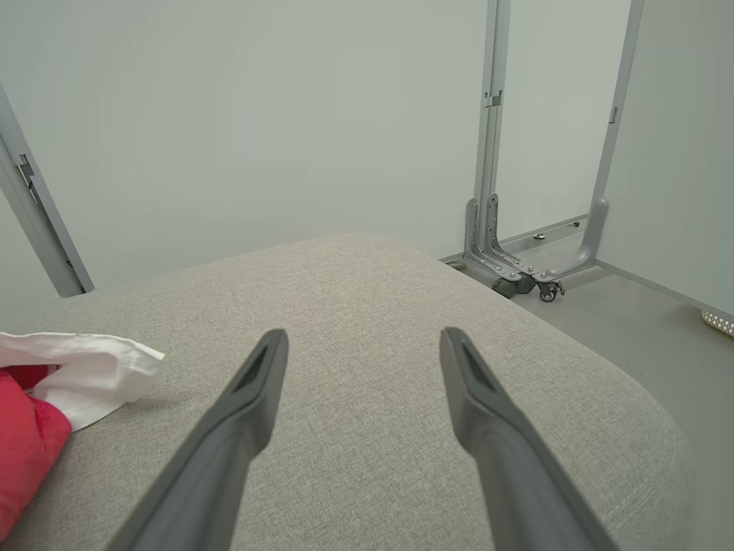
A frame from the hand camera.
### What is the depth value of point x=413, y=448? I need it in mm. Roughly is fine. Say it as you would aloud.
two hundred twenty-eight millimetres

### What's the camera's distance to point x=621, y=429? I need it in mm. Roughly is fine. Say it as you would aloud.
two hundred forty-six millimetres

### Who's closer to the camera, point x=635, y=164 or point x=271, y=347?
point x=271, y=347

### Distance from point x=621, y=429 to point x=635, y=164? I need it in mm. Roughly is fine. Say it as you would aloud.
eight hundred forty-six millimetres

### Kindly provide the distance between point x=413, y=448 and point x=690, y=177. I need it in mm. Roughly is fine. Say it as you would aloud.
eight hundred eighty-four millimetres

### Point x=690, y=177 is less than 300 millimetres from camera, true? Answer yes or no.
no

